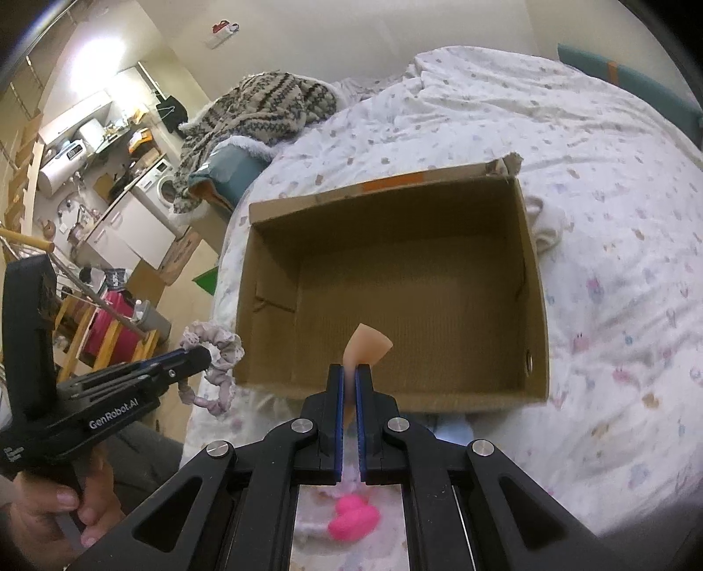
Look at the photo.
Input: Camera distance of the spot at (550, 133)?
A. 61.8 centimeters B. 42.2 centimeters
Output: B.
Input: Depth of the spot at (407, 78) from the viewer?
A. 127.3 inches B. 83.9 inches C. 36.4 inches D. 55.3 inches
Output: C.
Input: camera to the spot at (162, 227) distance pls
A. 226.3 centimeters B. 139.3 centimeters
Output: A.
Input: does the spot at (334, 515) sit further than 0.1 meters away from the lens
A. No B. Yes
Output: B.
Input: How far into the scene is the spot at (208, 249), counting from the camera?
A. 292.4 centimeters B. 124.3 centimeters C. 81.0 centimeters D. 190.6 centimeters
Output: D.
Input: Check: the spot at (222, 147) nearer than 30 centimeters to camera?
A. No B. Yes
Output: A.
